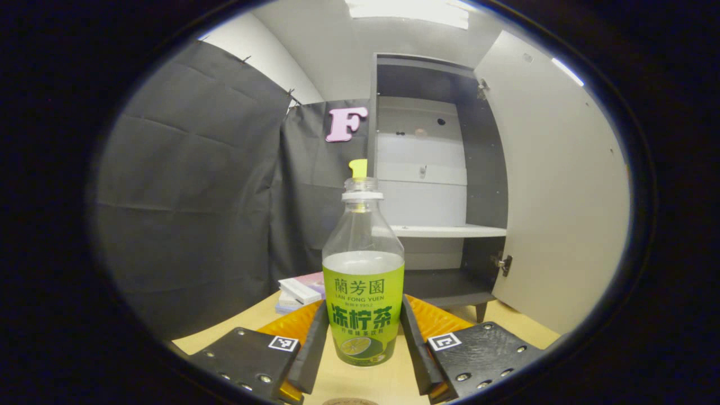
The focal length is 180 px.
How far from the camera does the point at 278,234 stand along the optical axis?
99.4cm

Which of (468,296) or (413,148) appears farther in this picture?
(413,148)

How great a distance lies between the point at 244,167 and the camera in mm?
807

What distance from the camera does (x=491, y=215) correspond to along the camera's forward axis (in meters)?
0.410

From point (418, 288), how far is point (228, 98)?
1228 millimetres

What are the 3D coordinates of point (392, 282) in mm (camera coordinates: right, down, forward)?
(22, 57, 105)

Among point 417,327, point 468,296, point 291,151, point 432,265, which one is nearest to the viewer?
point 417,327

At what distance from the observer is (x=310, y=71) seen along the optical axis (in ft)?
5.951

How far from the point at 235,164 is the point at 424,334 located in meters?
0.998

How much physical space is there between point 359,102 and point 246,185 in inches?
39.89

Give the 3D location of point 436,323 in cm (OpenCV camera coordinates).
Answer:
(5.0, 8.8, 8.4)

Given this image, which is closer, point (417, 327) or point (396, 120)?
point (417, 327)

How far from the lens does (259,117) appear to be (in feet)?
2.876

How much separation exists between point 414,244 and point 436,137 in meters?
0.475

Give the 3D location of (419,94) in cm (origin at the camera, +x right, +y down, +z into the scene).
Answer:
(25.7, -52.5, 59.7)

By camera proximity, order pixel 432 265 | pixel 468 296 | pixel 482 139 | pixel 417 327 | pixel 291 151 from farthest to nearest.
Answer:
pixel 291 151 → pixel 432 265 → pixel 482 139 → pixel 468 296 → pixel 417 327

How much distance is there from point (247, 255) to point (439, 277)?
2.893 feet

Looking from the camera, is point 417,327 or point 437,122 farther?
point 437,122

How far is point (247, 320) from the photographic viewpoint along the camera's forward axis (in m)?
0.328

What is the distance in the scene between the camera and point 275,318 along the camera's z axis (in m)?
0.381

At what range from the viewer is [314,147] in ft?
3.613

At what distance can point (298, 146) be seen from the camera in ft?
3.580

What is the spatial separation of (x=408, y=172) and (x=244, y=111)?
0.959 metres
